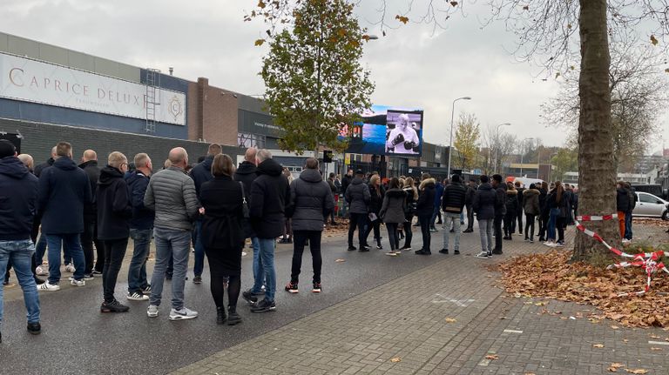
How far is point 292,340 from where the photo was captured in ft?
17.9

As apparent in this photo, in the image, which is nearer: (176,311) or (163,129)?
(176,311)

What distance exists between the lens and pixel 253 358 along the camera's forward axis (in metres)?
4.88

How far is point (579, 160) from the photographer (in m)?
9.74

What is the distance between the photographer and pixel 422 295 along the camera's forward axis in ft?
25.8

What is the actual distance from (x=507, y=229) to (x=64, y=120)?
98.5ft

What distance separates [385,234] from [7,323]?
12.1m

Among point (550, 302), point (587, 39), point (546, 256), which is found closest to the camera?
point (550, 302)

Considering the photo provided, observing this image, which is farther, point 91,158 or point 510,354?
point 91,158

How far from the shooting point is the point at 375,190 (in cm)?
1312

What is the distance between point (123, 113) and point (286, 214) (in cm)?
3662

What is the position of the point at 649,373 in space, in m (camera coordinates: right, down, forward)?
(2.65, 1.57, 4.54)

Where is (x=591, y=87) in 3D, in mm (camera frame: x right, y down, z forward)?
(4482, -1744, 9383)

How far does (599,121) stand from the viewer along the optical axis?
9.32m

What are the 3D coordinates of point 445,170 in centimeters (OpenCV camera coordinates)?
(902, -142, 4378)

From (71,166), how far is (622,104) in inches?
1375

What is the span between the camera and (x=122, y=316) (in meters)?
6.20

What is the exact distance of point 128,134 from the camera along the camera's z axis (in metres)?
27.2

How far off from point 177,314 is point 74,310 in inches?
52.6

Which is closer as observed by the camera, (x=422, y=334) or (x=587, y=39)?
(x=422, y=334)

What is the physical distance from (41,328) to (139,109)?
38.8 m

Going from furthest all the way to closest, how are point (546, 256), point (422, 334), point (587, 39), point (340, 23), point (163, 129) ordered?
1. point (163, 129)
2. point (340, 23)
3. point (546, 256)
4. point (587, 39)
5. point (422, 334)

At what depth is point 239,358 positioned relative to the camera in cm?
486
